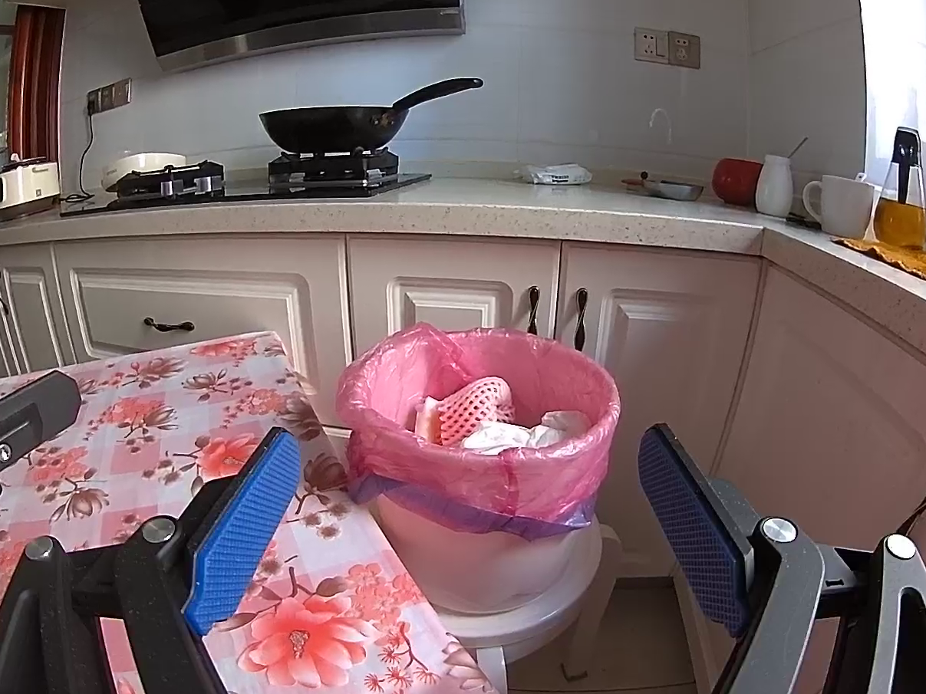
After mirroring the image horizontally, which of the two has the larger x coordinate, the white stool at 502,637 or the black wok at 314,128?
the black wok
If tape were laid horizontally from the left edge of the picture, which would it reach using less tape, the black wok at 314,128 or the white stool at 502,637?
the black wok
